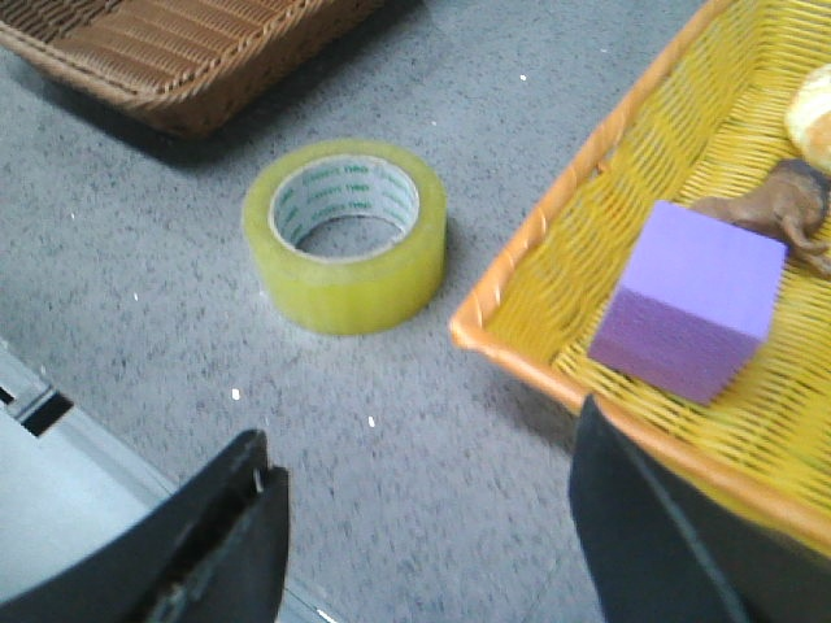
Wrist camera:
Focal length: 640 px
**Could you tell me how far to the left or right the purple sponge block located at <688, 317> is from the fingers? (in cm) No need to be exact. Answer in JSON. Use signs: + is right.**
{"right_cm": 11}

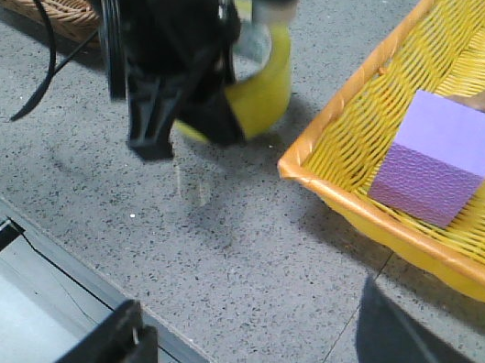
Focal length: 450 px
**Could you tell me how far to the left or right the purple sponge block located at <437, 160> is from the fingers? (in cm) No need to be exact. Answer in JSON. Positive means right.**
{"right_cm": 12}

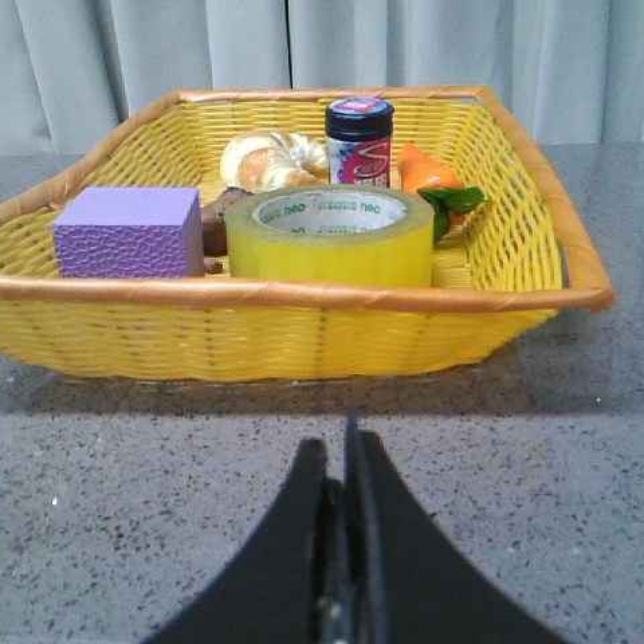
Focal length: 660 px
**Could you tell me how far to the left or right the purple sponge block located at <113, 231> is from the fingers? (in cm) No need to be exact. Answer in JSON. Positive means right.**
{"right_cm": -10}

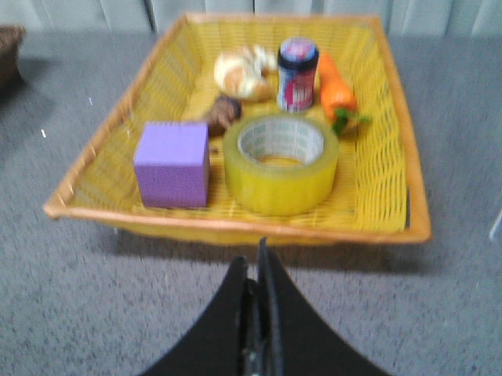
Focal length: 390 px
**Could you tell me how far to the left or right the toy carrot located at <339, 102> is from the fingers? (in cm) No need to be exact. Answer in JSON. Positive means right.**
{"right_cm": 10}

